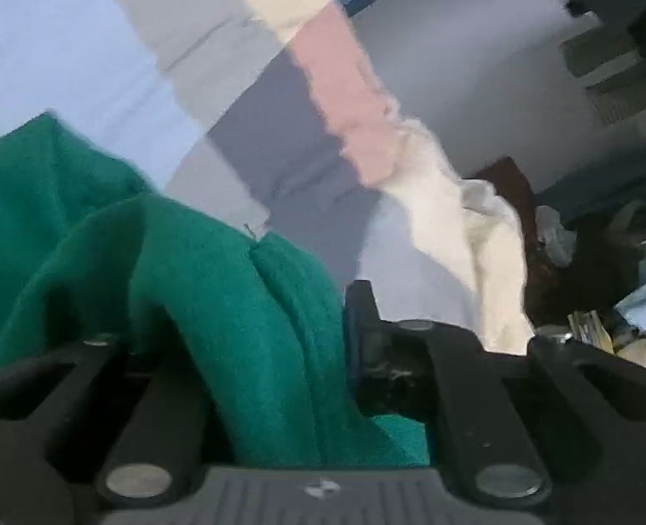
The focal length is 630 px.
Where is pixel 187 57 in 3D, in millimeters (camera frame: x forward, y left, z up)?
(446, 103, 153)

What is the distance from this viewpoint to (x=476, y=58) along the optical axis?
2.336 metres

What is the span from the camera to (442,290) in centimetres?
68.9

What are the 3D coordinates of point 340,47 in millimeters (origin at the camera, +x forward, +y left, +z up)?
(699, -20, 250)

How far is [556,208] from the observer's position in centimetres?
253.0

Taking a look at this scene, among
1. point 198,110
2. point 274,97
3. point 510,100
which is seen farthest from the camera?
point 510,100

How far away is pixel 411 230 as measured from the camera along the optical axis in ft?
2.274

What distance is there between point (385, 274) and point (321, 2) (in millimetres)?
330

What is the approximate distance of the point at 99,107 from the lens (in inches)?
14.16

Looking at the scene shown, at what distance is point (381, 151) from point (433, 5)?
1773 millimetres

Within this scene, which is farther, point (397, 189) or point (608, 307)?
point (608, 307)

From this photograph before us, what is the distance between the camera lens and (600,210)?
240.9cm

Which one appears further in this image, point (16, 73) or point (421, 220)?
point (421, 220)

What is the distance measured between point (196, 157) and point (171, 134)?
0.091 ft

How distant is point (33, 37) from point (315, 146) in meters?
0.321

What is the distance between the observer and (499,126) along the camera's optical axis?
2527mm

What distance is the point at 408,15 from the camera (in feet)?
7.428
